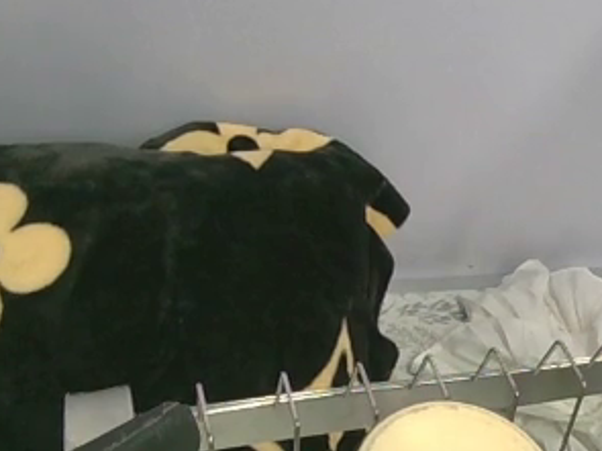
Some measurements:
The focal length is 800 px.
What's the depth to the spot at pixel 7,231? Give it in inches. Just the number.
20.5

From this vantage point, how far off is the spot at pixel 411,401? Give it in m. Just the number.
0.319

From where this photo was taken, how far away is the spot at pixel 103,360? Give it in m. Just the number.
0.488

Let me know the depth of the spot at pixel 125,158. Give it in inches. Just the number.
23.8

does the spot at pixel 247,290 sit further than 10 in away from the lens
yes

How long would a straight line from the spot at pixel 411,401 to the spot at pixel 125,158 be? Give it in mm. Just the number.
351

